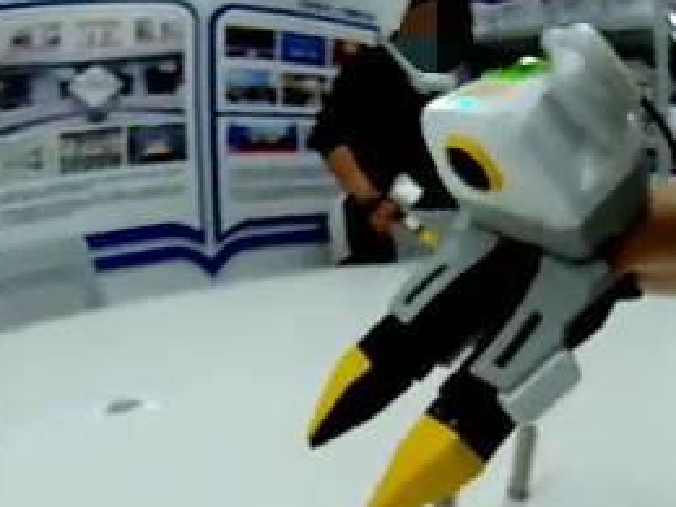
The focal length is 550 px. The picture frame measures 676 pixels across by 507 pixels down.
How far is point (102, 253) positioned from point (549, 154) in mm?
2226

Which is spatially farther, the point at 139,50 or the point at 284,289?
the point at 139,50

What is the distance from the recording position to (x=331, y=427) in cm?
22.6

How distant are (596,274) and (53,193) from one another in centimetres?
219.9

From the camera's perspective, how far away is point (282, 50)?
2.553m

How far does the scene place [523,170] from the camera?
184 millimetres

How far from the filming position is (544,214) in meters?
0.190

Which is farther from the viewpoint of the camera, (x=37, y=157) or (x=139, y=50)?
(x=139, y=50)

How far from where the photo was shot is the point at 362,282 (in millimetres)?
1212

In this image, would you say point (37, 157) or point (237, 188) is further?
point (237, 188)

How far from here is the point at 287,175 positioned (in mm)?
2641

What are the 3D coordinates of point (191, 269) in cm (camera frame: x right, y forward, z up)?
(-64.7, 239.4, -5.1)

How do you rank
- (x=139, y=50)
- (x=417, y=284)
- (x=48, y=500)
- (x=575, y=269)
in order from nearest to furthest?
(x=575, y=269) < (x=417, y=284) < (x=48, y=500) < (x=139, y=50)

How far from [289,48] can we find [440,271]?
2565 millimetres

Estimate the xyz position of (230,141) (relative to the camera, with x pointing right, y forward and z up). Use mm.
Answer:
(-479, 2449, 524)

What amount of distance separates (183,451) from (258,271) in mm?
2191

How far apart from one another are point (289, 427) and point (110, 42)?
2128 millimetres

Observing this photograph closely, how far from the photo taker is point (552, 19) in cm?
242.1

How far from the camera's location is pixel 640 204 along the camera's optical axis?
0.198 m

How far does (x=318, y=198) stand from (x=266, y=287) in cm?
162.7

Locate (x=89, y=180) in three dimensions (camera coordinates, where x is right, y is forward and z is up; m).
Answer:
(-0.992, 2.084, 0.346)

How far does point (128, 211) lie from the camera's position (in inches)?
86.70

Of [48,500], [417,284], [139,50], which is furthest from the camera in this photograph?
[139,50]
